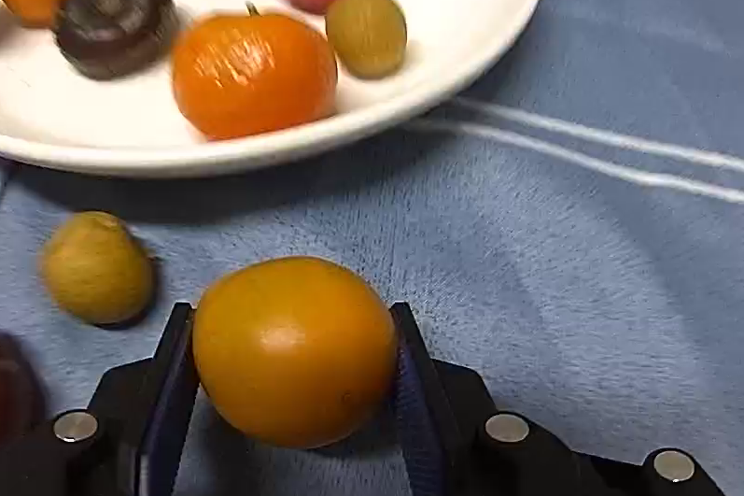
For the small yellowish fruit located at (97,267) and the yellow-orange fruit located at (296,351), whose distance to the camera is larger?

the small yellowish fruit

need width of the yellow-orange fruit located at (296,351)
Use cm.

3.8 centimeters

